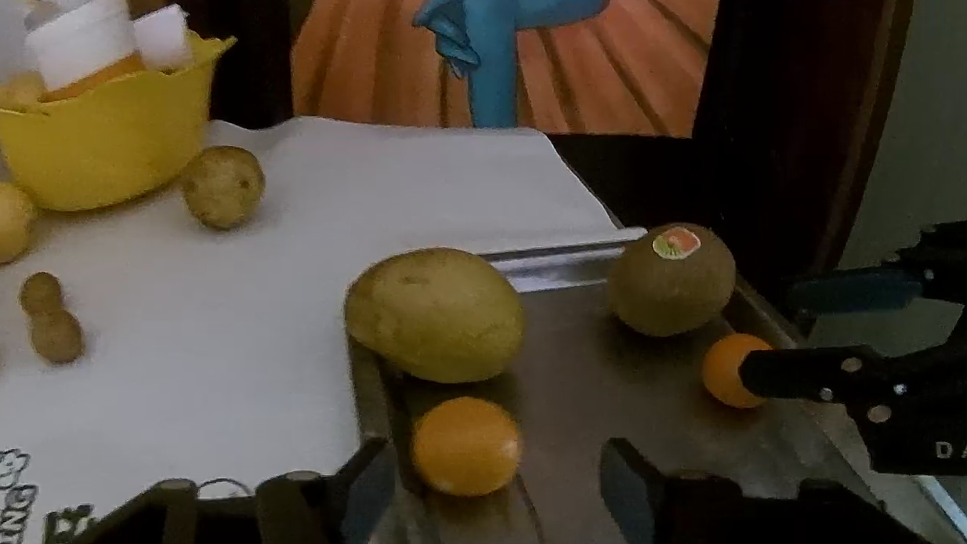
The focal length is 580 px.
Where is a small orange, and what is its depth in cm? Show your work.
Position in the image: (468, 446)
Endpoints: (413, 446), (520, 446)
Size in the image = 520 - 413 = 107 px
Physical size ≈ 3.5 cm
Depth = focal length × physical size / size in the image = 580 × 3.5 / 107 = 19.0 cm
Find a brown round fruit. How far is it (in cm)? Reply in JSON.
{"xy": [224, 181], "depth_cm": 31.3}
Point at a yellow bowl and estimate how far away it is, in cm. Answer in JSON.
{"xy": [106, 146], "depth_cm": 30.7}
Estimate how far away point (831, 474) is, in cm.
20.3
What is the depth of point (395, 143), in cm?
47.8
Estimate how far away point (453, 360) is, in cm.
21.7
